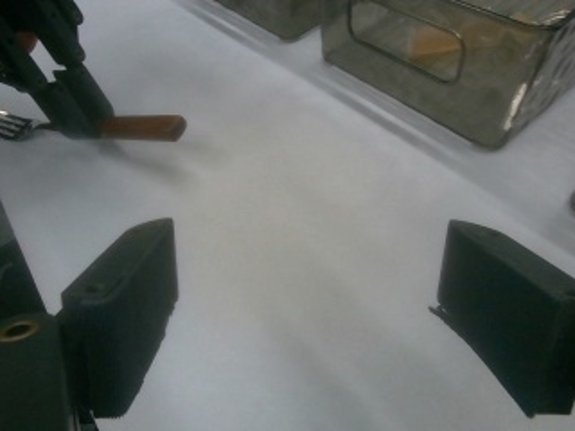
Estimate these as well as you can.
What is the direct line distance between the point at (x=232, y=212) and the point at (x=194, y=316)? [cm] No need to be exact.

Just about 6cm.

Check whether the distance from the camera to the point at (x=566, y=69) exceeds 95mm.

yep

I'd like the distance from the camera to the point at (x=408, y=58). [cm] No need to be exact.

I'd estimate 24cm.

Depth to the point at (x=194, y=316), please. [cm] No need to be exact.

I'd estimate 19cm.

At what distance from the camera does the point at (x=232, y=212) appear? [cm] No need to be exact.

It's about 23cm away.

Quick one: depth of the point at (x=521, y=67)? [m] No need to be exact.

About 0.19m from the camera.

